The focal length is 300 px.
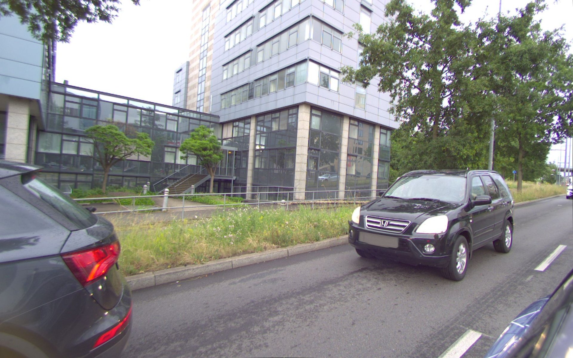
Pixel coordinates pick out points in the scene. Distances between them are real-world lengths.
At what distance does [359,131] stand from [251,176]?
37.4 ft

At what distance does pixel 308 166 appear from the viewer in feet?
80.7

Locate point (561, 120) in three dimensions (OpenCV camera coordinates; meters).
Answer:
(20.94, -3.99, 22.25)

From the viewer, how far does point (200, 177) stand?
29761 millimetres

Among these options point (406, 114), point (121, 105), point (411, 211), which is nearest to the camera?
point (411, 211)

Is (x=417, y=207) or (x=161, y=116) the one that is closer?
(x=417, y=207)

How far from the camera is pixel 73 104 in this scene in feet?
87.6

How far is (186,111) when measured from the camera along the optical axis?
108ft

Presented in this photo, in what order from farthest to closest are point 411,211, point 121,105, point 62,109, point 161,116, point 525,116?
point 161,116, point 121,105, point 62,109, point 525,116, point 411,211

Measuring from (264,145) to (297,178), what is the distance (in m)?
6.20

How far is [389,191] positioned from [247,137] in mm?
26160

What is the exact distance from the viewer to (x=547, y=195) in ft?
75.9

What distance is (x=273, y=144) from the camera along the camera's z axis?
89.6 ft

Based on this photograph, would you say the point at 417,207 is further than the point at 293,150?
No

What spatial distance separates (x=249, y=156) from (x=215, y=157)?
213 inches

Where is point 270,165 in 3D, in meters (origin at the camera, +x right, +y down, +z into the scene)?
(-1.23, -1.05, 30.90)

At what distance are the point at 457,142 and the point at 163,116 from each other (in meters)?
28.3

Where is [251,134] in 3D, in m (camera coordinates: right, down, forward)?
(-3.20, -4.09, 30.26)

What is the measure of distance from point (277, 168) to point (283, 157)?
529cm

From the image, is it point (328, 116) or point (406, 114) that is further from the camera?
point (328, 116)

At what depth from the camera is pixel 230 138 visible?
33878 mm

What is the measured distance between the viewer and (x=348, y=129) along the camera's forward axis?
89.8ft

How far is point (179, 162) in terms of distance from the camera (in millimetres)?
32962
